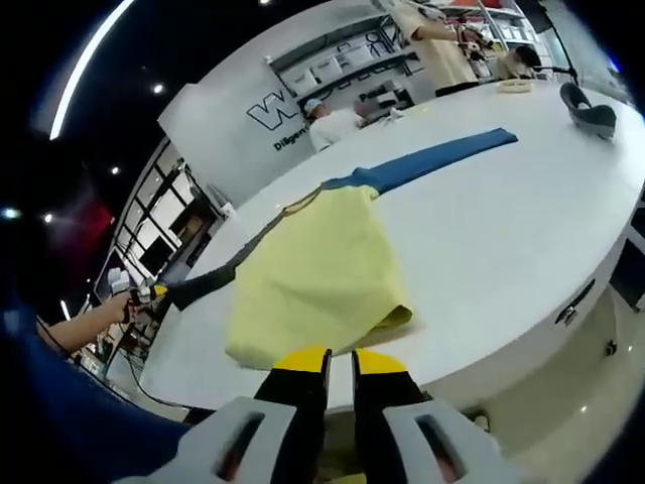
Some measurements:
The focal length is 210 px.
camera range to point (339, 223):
0.335 m
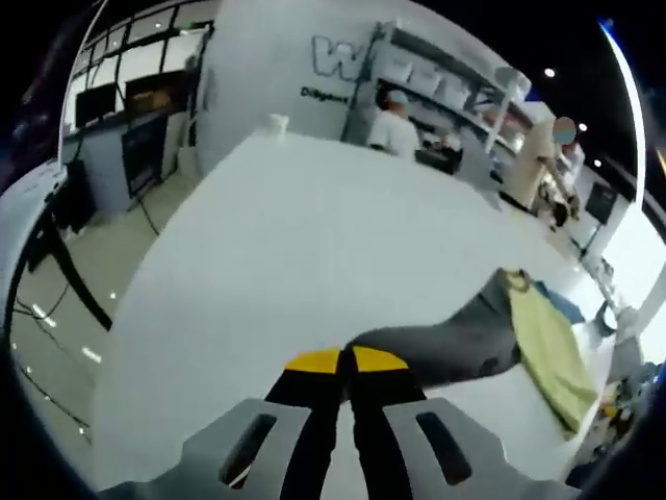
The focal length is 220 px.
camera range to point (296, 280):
0.257 m
